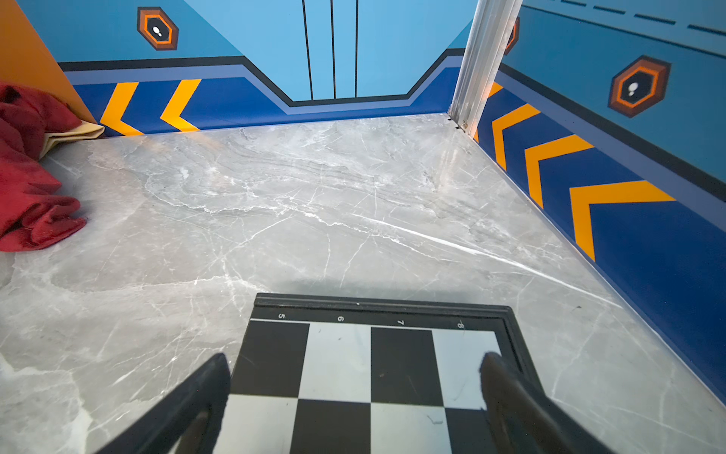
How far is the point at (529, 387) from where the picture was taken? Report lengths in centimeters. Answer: 7.3 cm
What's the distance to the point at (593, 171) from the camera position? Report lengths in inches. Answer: 10.9 in
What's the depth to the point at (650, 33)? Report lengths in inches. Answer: 8.6 in
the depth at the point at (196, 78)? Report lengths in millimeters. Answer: 369 mm
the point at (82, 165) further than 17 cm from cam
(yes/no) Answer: yes
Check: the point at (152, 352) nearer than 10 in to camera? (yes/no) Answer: yes
